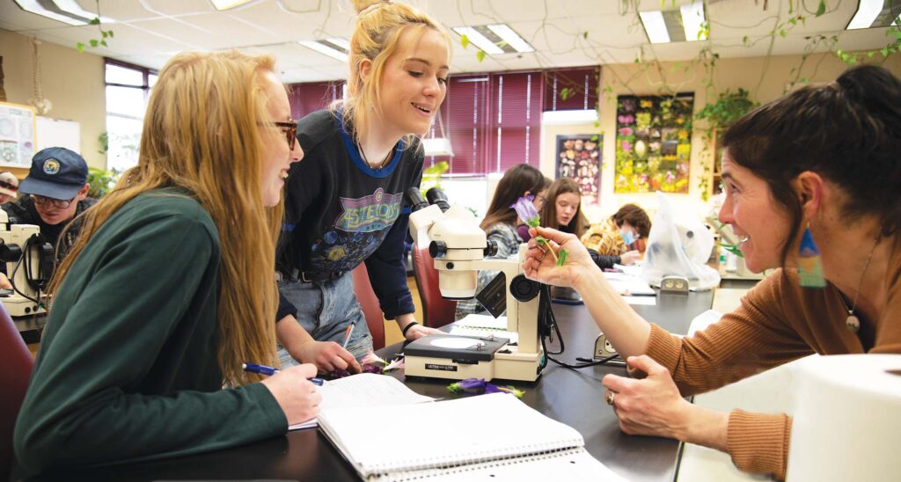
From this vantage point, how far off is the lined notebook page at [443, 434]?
The camera is 32.1 inches from the lined notebook page at [443, 434].
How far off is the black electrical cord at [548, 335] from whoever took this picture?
45.0 inches or so.
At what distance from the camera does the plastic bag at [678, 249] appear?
87.1 inches.
